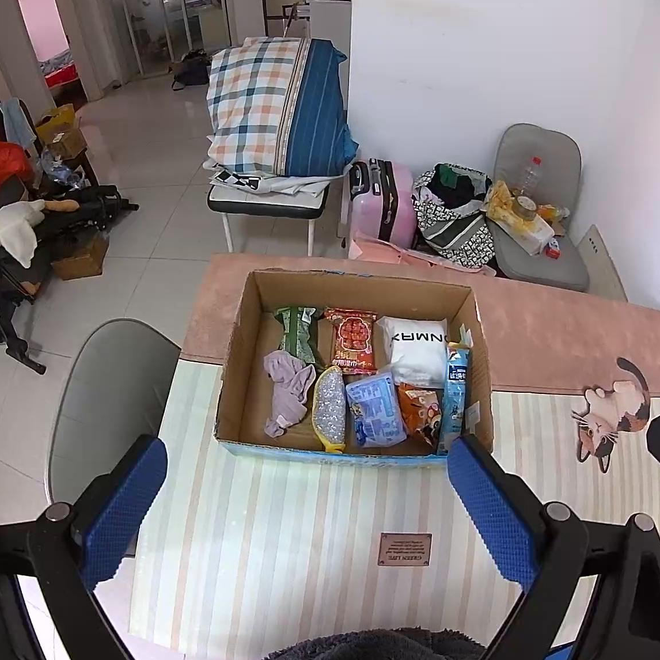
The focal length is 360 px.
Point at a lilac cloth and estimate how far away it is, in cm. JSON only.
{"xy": [291, 378], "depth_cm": 46.7}
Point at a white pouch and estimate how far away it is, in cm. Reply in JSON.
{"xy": [416, 344], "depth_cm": 48.4}
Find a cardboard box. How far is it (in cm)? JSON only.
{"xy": [80, 261], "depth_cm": 150.4}
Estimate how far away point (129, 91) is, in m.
2.976
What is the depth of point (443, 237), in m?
1.102
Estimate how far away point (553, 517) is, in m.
0.063
